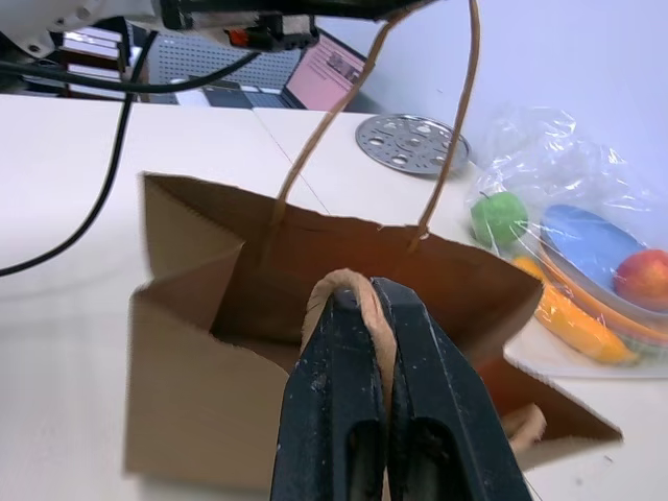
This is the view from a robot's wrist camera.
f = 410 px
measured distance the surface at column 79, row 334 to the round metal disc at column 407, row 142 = 589 mm
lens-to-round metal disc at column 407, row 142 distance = 728 mm
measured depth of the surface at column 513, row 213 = 526 mm
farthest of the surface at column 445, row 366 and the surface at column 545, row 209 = the surface at column 545, row 209
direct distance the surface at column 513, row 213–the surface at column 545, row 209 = 50 mm
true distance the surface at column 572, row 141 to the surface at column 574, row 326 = 250 mm
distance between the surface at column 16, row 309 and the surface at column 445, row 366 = 354 mm
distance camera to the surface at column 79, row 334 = 309 mm
